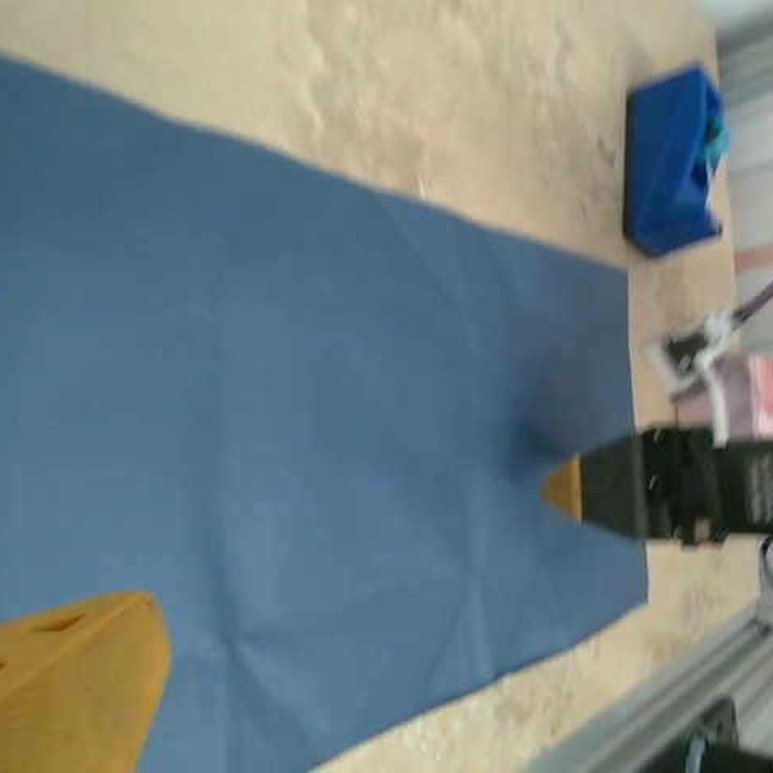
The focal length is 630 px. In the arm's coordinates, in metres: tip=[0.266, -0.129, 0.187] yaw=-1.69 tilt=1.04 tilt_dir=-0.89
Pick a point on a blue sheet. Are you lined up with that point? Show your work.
Blue sheet: pixel (272, 395)
Spot straight below the gripper: (67, 554)
Offset right in the image ≈ 0.070 m
Offset up in the image ≈ 0.064 m
Image right, in the arm's axes = (cos(yaw), sin(yaw)) = (cos(-1.69), sin(-1.69)) = (-0.119, -0.993)
Image up, in the arm's axes = (-sin(yaw), cos(yaw)) = (0.993, -0.119)
Move = offset right · image right + offset up · image up = 0.070 · (-0.119, -0.993) + 0.064 · (0.993, -0.119) = (0.055, -0.077) m
New position = tip + move = (0.266, -0.129) + (0.055, -0.077) = (0.321, -0.206) m
Distance to move = √(0.055² + (-0.077)²) = 0.095 m
Lined up (within 0.02 m)? 0.095 ≥ 0.02, so no
